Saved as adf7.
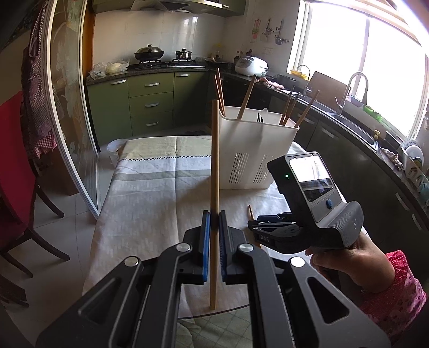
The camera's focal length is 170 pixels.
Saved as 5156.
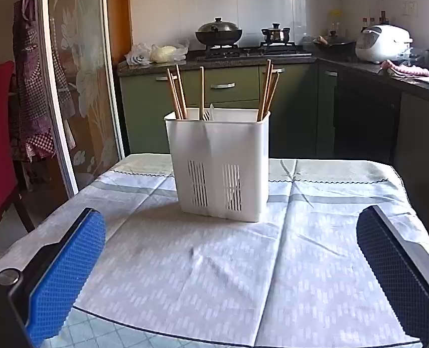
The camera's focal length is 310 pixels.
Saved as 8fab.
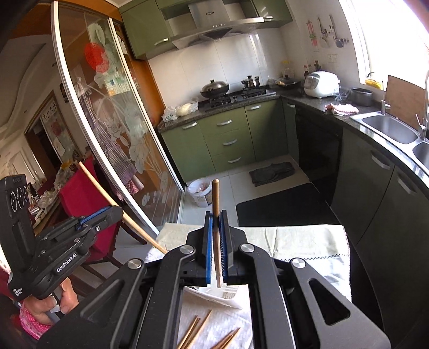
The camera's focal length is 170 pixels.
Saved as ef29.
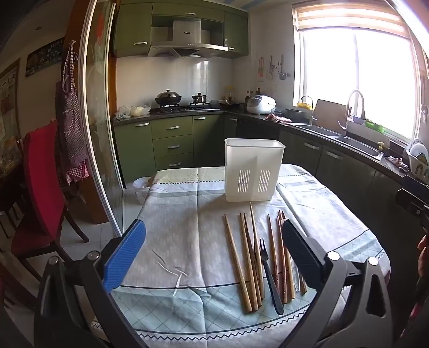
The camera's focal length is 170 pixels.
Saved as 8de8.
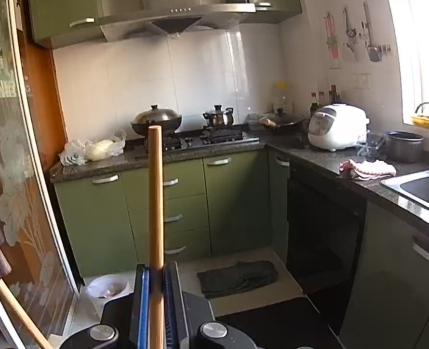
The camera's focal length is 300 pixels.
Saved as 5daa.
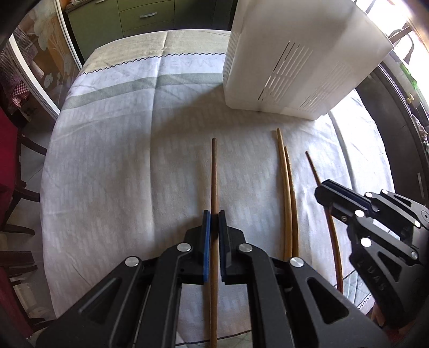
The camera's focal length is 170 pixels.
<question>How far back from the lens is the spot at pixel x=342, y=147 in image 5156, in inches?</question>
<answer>around 64.8 in</answer>
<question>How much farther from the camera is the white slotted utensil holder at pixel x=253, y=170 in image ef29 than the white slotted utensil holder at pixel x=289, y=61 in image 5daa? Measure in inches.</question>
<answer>11.6 in</answer>
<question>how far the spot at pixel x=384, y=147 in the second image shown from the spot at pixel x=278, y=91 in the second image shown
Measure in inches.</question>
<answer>around 34.1 in</answer>
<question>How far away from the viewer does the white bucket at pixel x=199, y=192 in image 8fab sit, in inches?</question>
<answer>around 61.5 in</answer>
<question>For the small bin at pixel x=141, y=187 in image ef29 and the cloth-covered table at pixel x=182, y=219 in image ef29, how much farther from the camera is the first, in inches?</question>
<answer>around 46.9 in</answer>
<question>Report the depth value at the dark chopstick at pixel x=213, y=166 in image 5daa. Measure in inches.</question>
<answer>around 5.6 in</answer>
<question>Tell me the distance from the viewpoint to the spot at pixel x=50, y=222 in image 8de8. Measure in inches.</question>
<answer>around 57.3 in</answer>
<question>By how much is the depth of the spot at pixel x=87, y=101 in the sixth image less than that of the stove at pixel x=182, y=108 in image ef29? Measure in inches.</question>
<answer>67.5 in</answer>
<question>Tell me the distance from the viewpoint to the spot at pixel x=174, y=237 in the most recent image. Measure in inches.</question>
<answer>around 4.9 in</answer>
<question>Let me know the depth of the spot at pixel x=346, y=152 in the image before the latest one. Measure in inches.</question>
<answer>around 54.2 in</answer>
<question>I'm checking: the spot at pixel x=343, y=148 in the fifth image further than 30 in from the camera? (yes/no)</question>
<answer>yes</answer>
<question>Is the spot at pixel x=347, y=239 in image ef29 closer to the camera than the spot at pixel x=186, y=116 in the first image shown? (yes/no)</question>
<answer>yes</answer>
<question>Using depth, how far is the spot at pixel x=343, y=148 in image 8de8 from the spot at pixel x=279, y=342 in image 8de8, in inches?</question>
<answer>around 38.8 in</answer>
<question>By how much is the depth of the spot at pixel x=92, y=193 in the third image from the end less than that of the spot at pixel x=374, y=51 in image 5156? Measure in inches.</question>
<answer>11.8 in</answer>
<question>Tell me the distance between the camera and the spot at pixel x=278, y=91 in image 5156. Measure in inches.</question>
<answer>around 74.2 in</answer>
